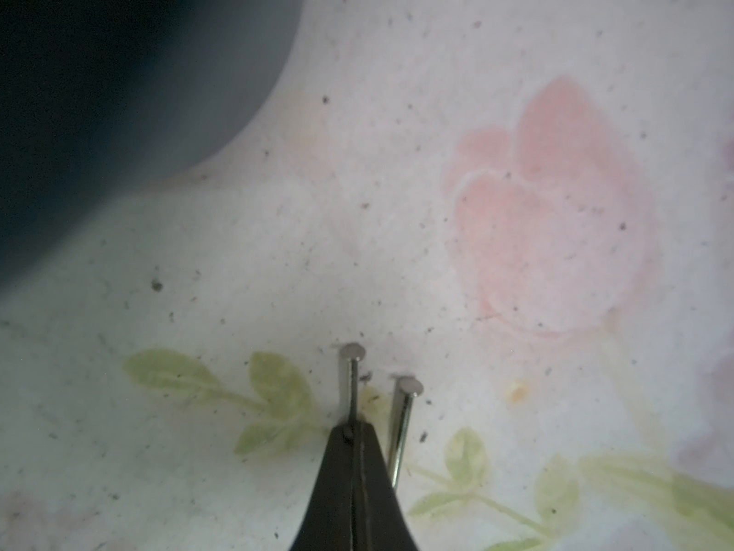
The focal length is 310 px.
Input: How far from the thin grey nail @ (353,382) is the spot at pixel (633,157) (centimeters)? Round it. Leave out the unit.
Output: 9
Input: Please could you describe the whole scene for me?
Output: Two small metal nails lie on a pale surface printed with pink flowers and green leaves, with dark specks scattered over it. The dark, pointed tip of the gripper reaches in from the bottom edge, right by the nails. A large, dark object with a curved edge fills the upper left corner.
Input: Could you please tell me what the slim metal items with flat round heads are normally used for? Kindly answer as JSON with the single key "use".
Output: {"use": "fastening things together, usually by being hammered into wood"}
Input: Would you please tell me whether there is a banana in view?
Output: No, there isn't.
